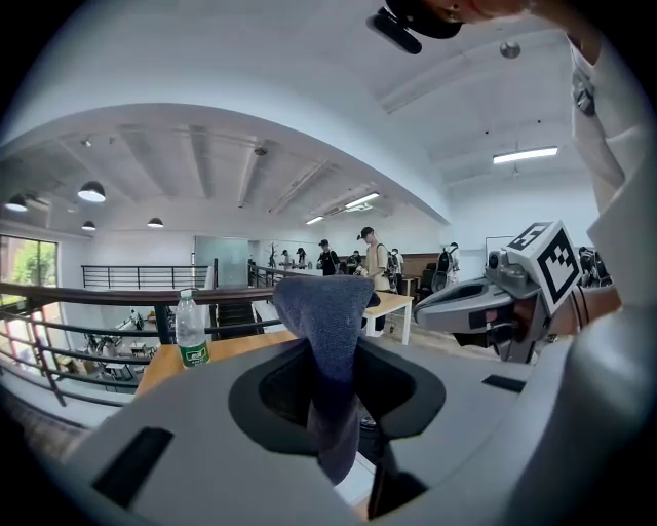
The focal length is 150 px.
The range from the camera to the spot at (198, 157) is 262 cm.
A straight line from the spot at (198, 157) to the spot at (451, 148) would be 559 cm long.
The spot at (221, 299) lies at roughly 75 cm from the camera.
